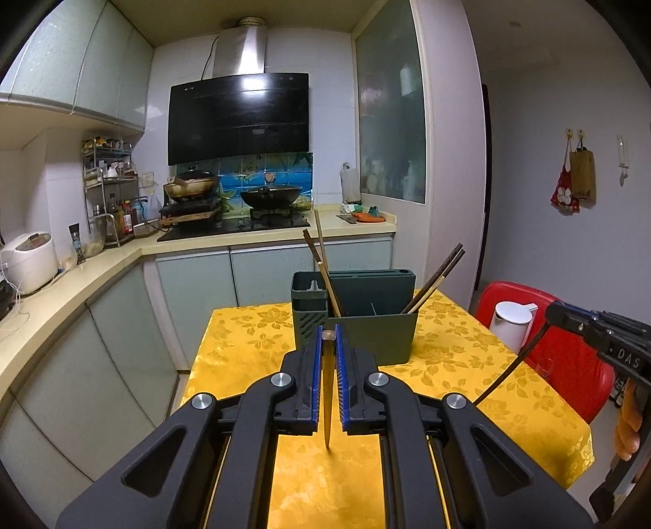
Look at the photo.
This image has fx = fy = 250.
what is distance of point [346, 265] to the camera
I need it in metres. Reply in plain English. The camera depth at point [346, 265] is 1.160 meters.
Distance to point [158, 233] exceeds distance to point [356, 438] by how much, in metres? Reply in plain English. The additional distance from the camera to point [158, 233], beyond point [356, 438], is 0.864 meters.
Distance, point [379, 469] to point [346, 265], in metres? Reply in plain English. distance from point [379, 469] to point [346, 265] is roughly 0.962 meters
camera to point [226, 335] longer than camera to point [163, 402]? no
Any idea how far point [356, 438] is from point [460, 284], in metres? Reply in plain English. Point [356, 438] and point [460, 284] sit about 0.937 meters from each other.
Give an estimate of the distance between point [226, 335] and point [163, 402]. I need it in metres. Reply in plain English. The real-world distance between point [226, 335] and point [163, 402] is approximately 0.830 meters.
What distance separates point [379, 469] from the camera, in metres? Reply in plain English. Along the camera's viewing axis, point [379, 469] is 0.239 meters out.
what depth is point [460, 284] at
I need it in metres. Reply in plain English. Point [460, 284] lies at roughly 1.018 meters from the camera.
